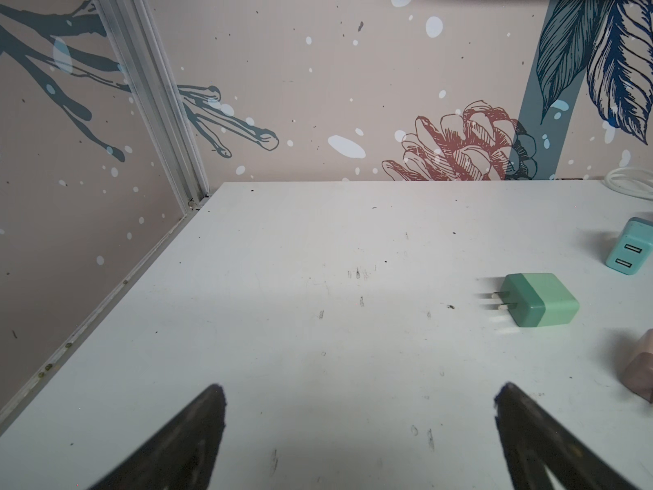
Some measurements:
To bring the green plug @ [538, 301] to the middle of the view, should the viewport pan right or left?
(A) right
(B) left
A
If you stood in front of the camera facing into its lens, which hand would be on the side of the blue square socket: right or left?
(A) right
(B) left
B
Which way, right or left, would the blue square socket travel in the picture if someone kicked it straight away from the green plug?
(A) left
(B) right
B
